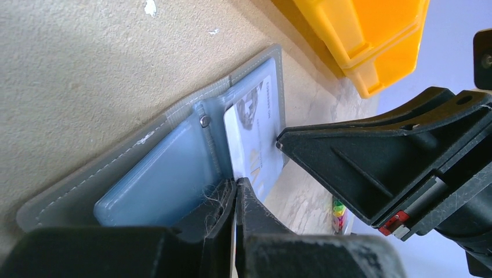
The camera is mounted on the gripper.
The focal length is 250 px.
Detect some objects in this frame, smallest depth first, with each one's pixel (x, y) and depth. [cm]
- blue gray wallet: [165, 170], 10.6 cm
- yellow plastic bin: [375, 44], 20.9 cm

